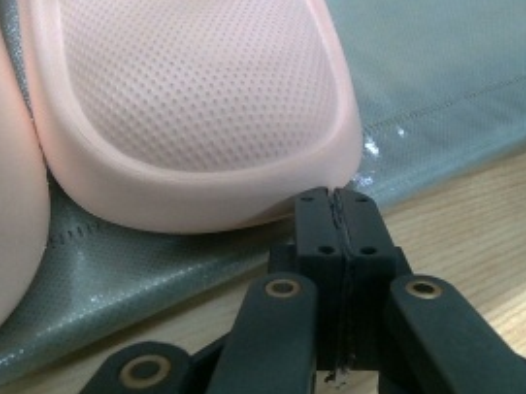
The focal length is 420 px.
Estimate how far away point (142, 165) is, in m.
0.093
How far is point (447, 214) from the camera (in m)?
0.140
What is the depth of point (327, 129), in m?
0.107
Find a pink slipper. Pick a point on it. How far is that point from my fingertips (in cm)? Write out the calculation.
Where the fingertips would meet: pixel (321, 212), depth ≈ 10.8 cm
Pink slipper: pixel (183, 115), depth ≈ 9.8 cm
Ahead = object depth - fingertip depth = 9.8 - 10.8 = -1.0 cm
Right of the fingertips ≈ -3.2 cm
Down from the fingertips ≈ -2.2 cm
Straight-line distance = √(ahead² + right² + down²) = √((-1.0)² + (-3.2)² + (-2.2)²) = 4.0 cm
